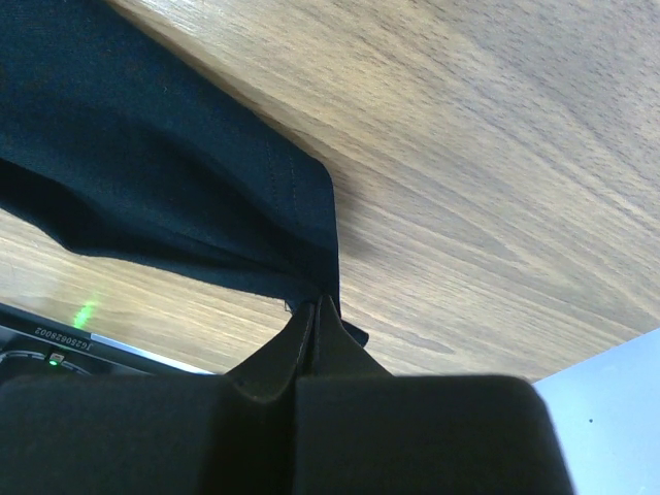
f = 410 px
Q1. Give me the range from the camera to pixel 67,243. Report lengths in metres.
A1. ~0.187 m

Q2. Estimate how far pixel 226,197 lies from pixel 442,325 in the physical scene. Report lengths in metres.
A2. ~0.127 m

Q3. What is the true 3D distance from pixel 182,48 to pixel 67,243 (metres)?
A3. ~0.116 m

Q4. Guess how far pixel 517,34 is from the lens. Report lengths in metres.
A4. ~0.111 m

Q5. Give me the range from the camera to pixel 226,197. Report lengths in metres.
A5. ~0.162 m

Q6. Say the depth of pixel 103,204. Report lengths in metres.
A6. ~0.170 m

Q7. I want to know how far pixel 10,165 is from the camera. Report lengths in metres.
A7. ~0.161 m

